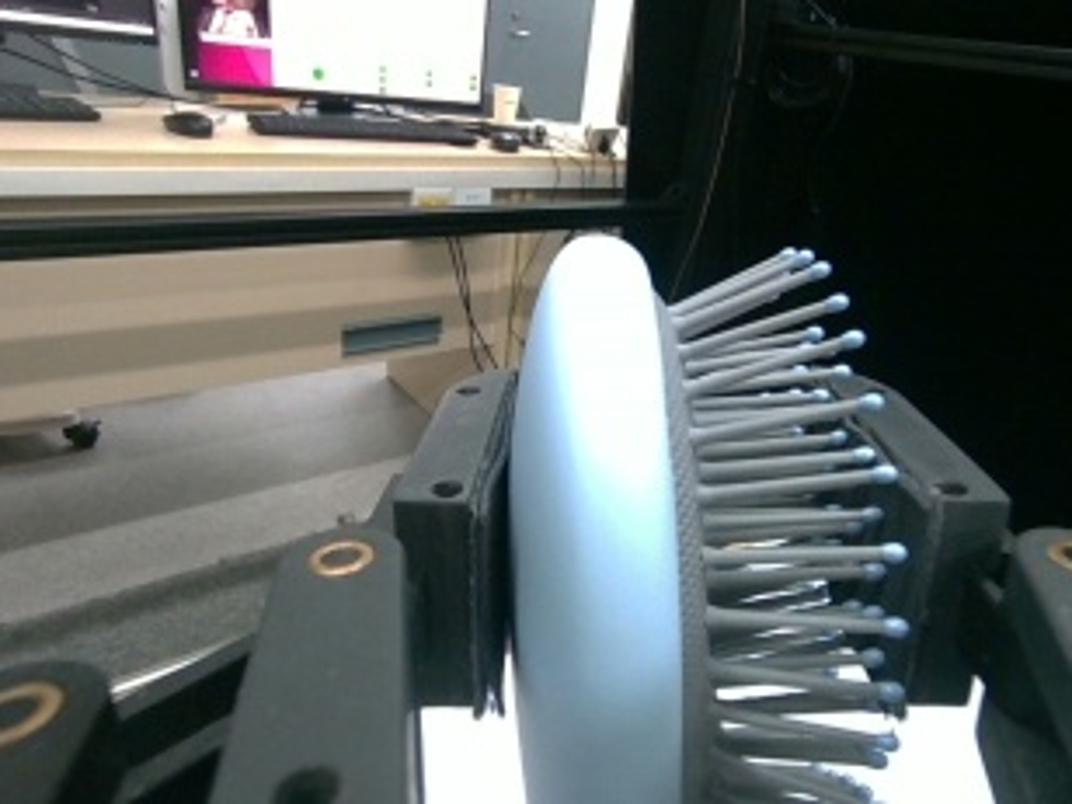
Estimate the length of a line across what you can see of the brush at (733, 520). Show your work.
Actual span ≈ 4.1 cm
Edge pixels: (513, 520), (878, 520)
Span in the image = 878 − 513 = 365 px
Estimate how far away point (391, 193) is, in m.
1.340
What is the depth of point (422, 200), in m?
1.381
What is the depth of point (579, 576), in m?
0.072
